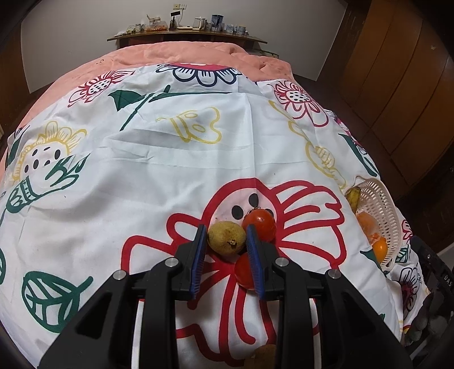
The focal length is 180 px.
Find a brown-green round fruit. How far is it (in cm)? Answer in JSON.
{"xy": [226, 235], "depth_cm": 11.6}
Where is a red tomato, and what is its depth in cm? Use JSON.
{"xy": [264, 222], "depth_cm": 12.7}
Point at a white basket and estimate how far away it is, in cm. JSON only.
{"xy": [374, 194], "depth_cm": 26.8}
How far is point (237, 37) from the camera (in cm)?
156.8
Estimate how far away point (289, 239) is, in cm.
13.8
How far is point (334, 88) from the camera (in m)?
1.692
